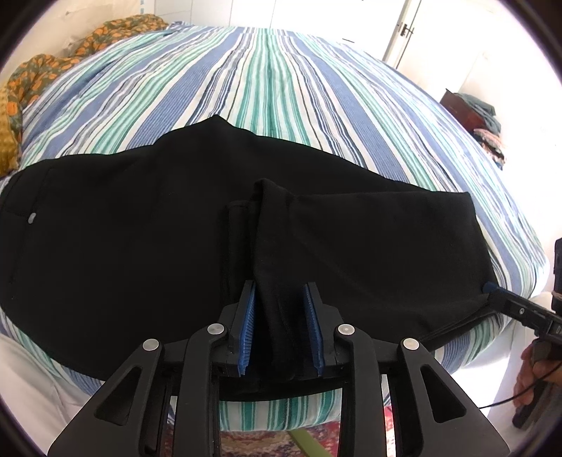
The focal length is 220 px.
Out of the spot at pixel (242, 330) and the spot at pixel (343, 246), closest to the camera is the spot at pixel (242, 330).
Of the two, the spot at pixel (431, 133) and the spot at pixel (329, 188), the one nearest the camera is the spot at pixel (329, 188).
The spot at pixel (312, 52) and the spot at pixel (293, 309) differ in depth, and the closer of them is the spot at pixel (293, 309).
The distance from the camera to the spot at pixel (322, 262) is 14 cm.
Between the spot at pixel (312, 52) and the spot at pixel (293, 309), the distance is 87 cm.
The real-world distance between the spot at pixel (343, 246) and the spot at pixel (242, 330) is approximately 10 cm.
